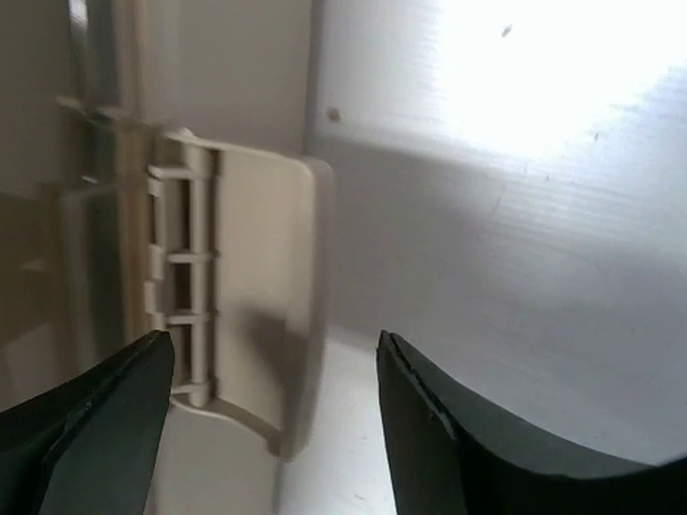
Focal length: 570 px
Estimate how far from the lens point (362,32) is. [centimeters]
approximately 22.1 centimeters
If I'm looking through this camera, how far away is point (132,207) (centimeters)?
approximately 15.0 centimeters
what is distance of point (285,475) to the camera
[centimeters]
approximately 30.7 centimeters
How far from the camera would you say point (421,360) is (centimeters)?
approximately 12.2 centimeters
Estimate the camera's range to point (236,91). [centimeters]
approximately 18.1 centimeters
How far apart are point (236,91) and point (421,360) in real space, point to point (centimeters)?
approximately 10.8 centimeters
